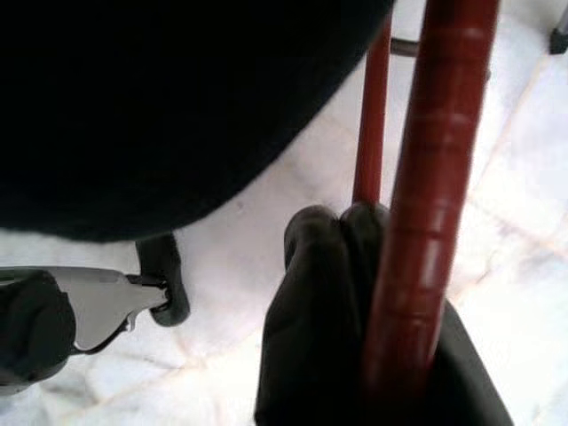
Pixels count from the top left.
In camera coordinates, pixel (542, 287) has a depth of 549 millimetres.
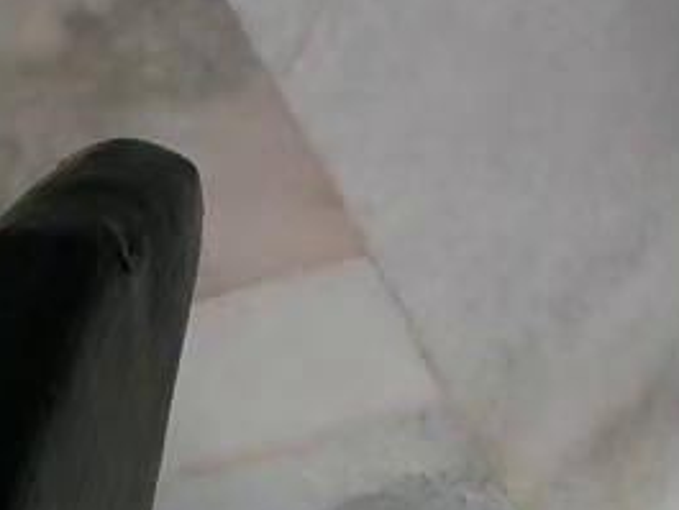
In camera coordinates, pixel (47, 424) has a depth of 64 millimetres.
